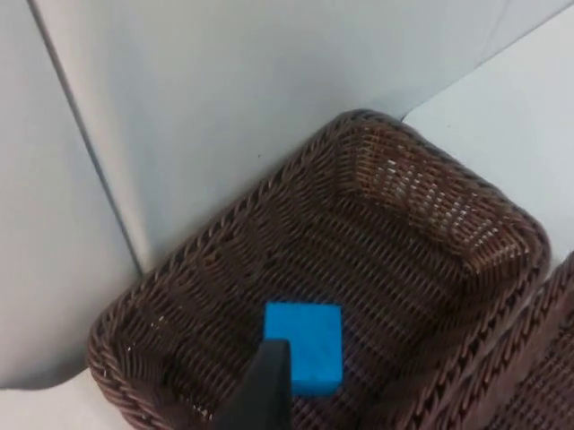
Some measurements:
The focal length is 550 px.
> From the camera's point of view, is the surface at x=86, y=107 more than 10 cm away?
yes
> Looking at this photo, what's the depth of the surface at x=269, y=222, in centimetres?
40.9 cm
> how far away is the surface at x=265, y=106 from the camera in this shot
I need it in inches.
14.2 in
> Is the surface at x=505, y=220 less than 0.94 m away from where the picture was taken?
yes
